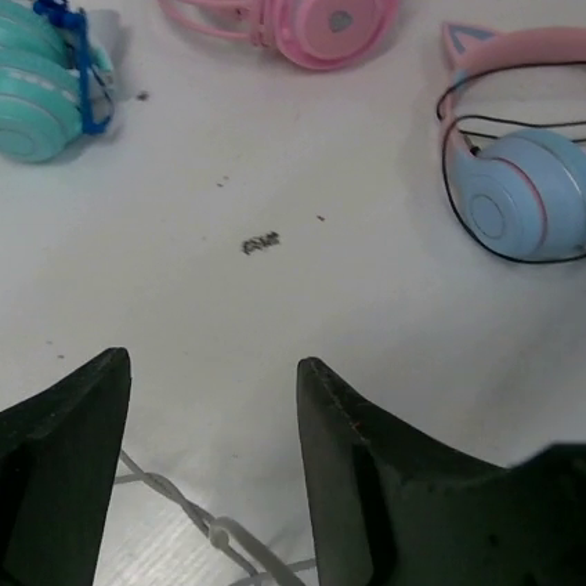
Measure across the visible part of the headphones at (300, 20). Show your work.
Actual size ≈ 17.7 cm
Opposite edges: (174, 20), (394, 20)
Apparent size = 394 − 174 = 220 px
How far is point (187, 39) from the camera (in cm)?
47.1
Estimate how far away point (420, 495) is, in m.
0.055
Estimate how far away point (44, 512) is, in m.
0.088
